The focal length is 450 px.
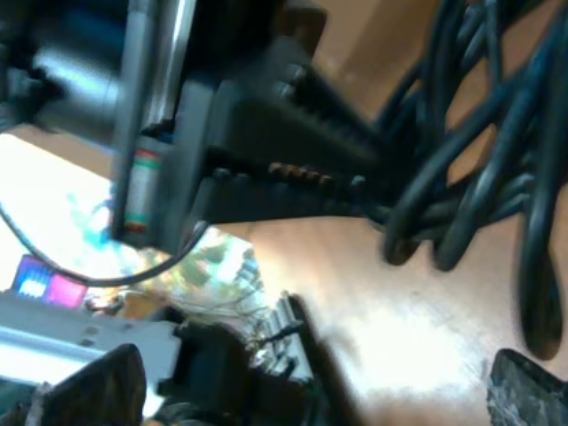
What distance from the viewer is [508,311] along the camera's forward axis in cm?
30.8

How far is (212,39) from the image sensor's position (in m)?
0.133

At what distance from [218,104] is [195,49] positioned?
1.7cm

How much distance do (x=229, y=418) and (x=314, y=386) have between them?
102 millimetres

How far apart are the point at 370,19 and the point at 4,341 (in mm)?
809

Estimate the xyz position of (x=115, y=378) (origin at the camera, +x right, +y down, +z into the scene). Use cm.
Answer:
(-3.0, 3.0, 8.3)

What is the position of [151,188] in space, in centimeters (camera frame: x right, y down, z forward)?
(-4.3, -0.8, 15.0)

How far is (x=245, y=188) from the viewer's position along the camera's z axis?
14.5 centimetres

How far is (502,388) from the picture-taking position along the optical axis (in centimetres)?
8.6

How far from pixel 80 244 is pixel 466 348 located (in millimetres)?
2906

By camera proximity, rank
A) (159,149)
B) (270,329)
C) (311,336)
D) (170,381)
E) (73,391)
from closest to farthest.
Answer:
(73,391)
(159,149)
(170,381)
(311,336)
(270,329)

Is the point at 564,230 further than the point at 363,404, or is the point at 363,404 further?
the point at 363,404

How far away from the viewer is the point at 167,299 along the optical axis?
289.7cm

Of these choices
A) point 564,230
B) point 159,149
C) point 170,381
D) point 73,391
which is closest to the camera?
point 73,391

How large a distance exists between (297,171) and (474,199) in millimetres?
68

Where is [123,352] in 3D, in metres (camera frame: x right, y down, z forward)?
(-0.031, 0.027, 0.089)

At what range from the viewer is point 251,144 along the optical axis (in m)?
0.137

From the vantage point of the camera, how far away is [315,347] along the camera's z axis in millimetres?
509

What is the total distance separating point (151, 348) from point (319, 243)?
1.068 feet

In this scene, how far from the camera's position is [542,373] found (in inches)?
2.99

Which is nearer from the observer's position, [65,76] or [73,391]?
[73,391]

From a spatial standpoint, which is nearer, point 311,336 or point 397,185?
point 397,185

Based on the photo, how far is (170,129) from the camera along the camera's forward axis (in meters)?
0.140
